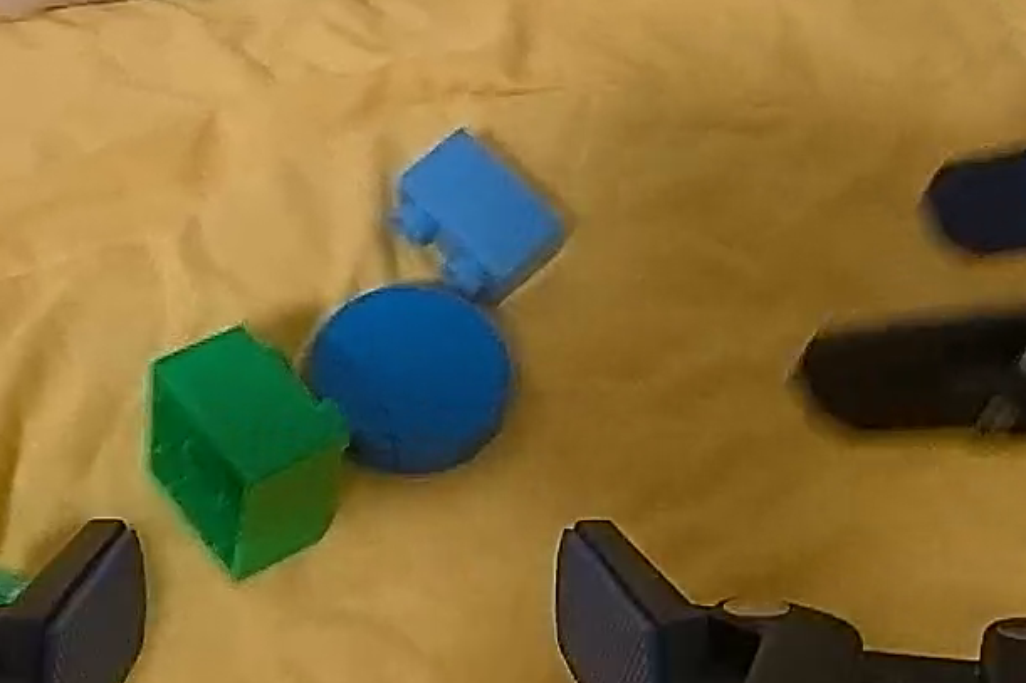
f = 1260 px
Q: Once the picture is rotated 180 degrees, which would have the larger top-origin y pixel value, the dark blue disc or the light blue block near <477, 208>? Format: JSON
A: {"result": "the light blue block"}
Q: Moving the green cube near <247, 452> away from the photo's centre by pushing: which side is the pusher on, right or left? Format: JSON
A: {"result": "right"}
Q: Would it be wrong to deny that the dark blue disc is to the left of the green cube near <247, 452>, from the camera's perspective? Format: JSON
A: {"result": "no"}
